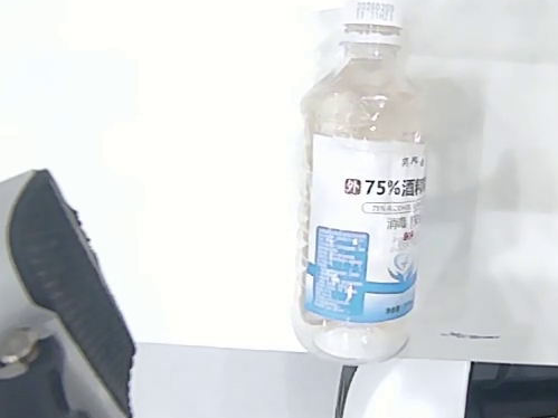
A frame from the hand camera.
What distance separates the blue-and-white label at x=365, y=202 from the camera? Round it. 25 cm
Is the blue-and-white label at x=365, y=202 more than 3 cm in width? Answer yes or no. Yes
